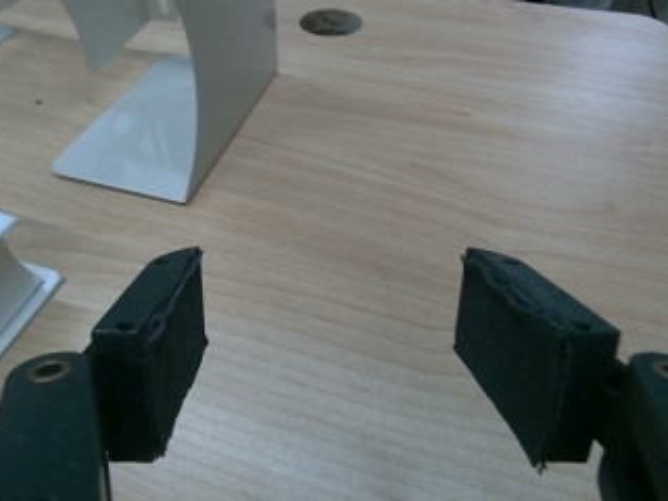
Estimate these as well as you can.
Q: How far back from the lens is the point at (518,458) (inches)? Use a full sentence.
A: Looking through the camera, the point at (518,458) is about 6 in away.
Q: Give me the depth of the point at (648,186). Measure in inches. Use a full sentence.
A: Along the camera's viewing axis, the point at (648,186) is 9 in out.
Q: In this photo, does the point at (303,328) lie less than 4 in from the point the shot was taken from? (Y/N)
A: N
Q: Estimate the distance between the camera and the point at (554,55). Measure in inches. Use a full sentence.
A: The point at (554,55) has a depth from the camera of 13 in.
Q: At what distance from the camera does the point at (360,153) appear (inches)? Use a full sentence.
A: Relative to the camera, the point at (360,153) sits at a depth of 10 in.
